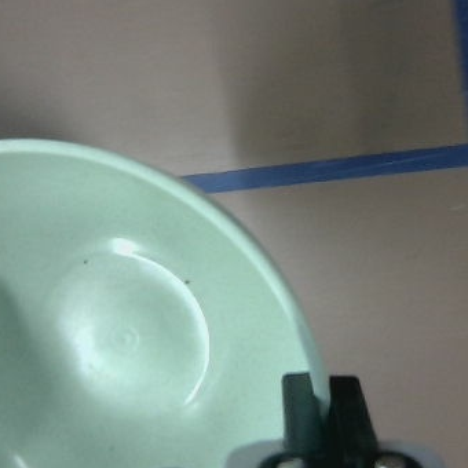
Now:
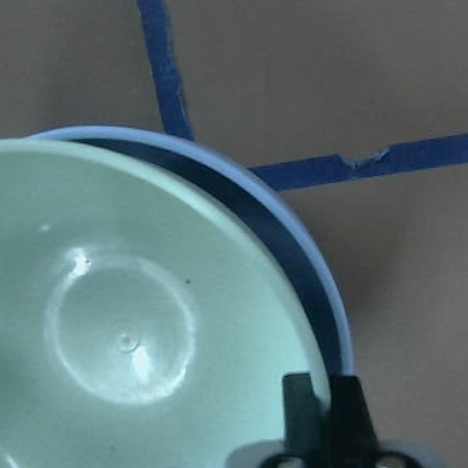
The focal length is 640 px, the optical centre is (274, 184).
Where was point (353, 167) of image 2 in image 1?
hidden
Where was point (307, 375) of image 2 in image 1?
on the gripper
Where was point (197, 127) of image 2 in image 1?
out of view
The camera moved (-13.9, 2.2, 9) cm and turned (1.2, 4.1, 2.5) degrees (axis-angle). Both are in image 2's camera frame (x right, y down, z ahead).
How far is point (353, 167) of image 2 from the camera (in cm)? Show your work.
Match in image 1: hidden, so can't triangulate
Depth ~ 21.7 cm
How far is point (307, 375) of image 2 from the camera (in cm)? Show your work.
Match in image 1: it moves with the camera, so can't triangulate
Depth ~ 15.8 cm
